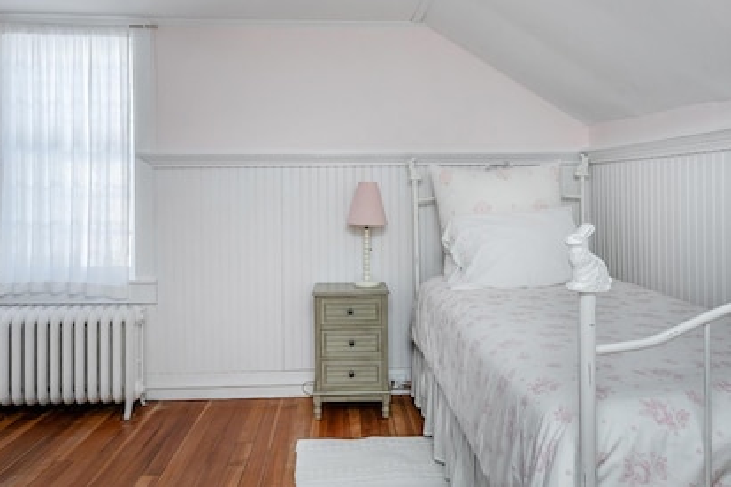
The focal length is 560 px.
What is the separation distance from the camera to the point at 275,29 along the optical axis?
3183 millimetres

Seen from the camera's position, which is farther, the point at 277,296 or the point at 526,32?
the point at 277,296

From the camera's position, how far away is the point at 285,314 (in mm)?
3245

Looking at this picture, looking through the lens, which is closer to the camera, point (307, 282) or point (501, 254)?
point (501, 254)

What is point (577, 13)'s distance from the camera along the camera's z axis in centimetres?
236

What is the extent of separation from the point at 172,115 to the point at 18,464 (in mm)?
1933

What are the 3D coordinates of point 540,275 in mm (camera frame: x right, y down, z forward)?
(799, 146, 2716)

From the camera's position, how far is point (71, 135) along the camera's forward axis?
116 inches

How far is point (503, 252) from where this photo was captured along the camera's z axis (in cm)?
272

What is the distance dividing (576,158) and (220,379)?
2.46m

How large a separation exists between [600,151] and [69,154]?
2978 mm

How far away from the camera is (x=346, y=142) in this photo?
10.7 feet

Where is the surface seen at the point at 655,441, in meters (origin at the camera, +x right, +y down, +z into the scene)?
(0.58, 0.40, 1.23)

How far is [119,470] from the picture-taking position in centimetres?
229

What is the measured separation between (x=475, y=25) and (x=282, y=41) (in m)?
1.07

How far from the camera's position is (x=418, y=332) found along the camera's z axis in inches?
118

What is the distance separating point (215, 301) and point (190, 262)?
0.27 m

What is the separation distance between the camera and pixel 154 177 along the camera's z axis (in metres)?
3.10

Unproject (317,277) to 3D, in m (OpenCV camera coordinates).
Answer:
(-0.29, 0.20, 3.27)

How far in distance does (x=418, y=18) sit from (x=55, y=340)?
2.66 meters
